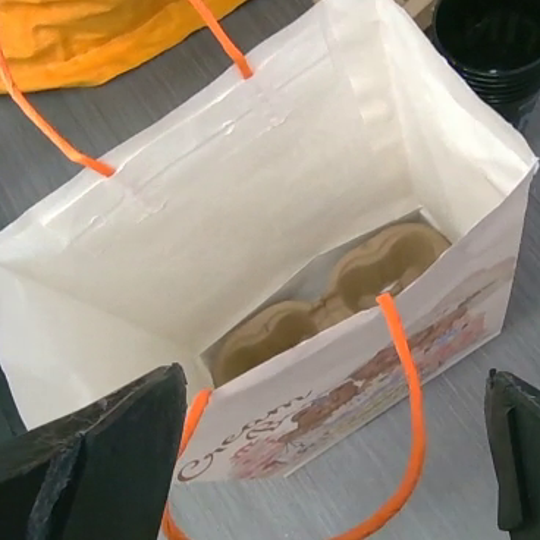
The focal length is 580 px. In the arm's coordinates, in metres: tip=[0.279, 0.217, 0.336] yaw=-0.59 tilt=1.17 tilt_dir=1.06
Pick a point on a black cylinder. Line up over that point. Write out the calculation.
Black cylinder: at (502, 16)
Going straight down, the gripper lands at: (406, 449)
Offset right in the image: about 0.086 m
Offset up in the image: about 0.312 m
Image right, in the arm's axes = (cos(yaw), sin(yaw)) = (cos(-0.59), sin(-0.59)) = (0.831, -0.556)
Image up, in the arm's axes = (-sin(yaw), cos(yaw)) = (0.556, 0.831)
Move = offset right * image right + offset up * image up = 0.086 * (0.831, -0.556) + 0.312 * (0.556, 0.831) = (0.245, 0.211) m
Target = tip + move = (0.279, 0.217) + (0.245, 0.211) = (0.524, 0.428) m
Length of the move = sqrt(0.245^2 + 0.211^2) = 0.323 m
Lined up already (within 0.02 m)? 0.323 >= 0.02, so no
